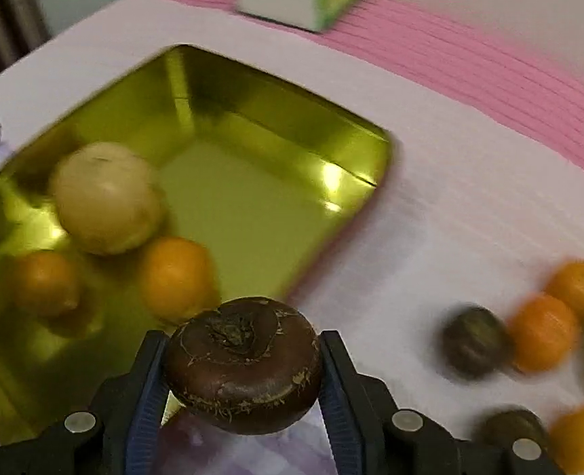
Please compare pixel (x=326, y=142) and pixel (x=479, y=89) and say which is nearer to the camera. -> pixel (x=326, y=142)
For my depth test, please say which of pixel (x=313, y=437) and pixel (x=20, y=217) is the farther object. -> pixel (x=20, y=217)
Tell me how far into the scene pixel (x=458, y=191) sits, measured from the camera. I need it in inches. -> 9.9 inches
Which lies at the greater depth: pixel (x=248, y=117) or pixel (x=471, y=370)? -> pixel (x=248, y=117)
